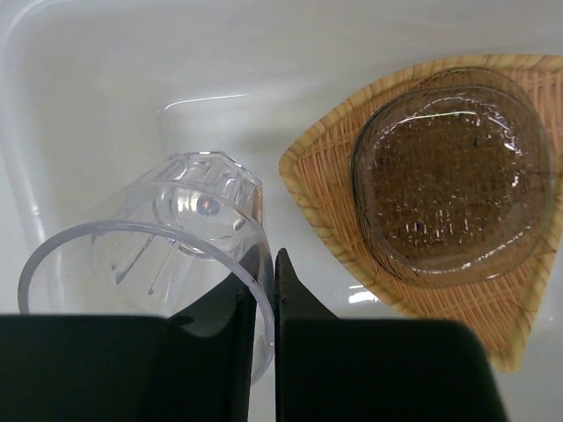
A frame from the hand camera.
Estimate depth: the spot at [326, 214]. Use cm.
~26cm
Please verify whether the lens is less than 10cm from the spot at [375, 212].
no
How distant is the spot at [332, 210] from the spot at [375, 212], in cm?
~3cm
